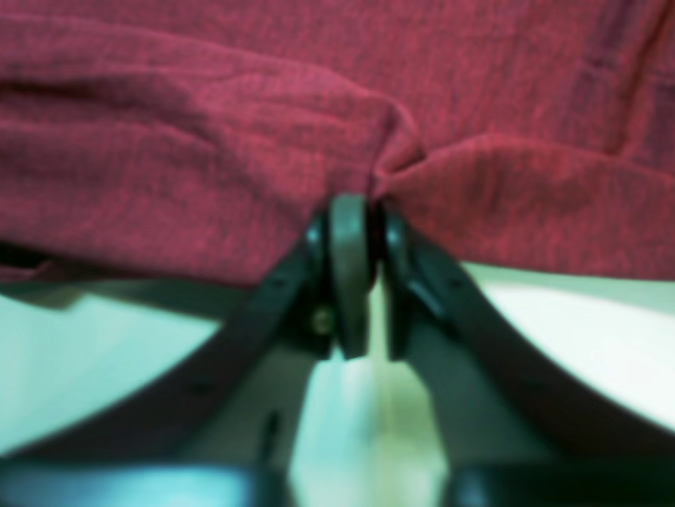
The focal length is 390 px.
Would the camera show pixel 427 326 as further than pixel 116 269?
No

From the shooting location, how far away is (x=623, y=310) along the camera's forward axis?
4.84 inches

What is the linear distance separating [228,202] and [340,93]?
0.06m

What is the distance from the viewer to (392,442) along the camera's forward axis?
0.13m

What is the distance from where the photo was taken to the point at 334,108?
13.6 cm

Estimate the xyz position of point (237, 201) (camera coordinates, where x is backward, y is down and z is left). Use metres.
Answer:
(-0.138, -0.018, 0.034)

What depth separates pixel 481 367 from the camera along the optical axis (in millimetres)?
59

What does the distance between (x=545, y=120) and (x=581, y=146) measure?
0.057 feet

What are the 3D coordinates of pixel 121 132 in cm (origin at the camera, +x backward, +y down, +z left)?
(-14.8, -4.4, 7.8)

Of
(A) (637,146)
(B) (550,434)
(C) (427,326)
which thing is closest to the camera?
(B) (550,434)

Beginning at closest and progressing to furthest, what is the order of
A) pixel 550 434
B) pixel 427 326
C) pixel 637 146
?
pixel 550 434 < pixel 427 326 < pixel 637 146

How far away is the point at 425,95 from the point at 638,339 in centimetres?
11.7

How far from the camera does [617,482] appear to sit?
0.113 ft

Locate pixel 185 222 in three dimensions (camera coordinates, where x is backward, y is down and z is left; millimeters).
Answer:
(-140, -11, 53)

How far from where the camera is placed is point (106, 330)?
15.3 centimetres

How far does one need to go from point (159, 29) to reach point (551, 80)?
16.3 cm

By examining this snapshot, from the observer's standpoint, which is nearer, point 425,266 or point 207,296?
point 425,266

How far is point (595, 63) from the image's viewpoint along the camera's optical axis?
0.450 feet

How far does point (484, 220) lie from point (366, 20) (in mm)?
99

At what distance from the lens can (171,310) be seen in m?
0.15

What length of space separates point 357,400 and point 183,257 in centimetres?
7.7

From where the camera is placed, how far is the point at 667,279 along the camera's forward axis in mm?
116

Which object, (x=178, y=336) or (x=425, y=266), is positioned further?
(x=178, y=336)
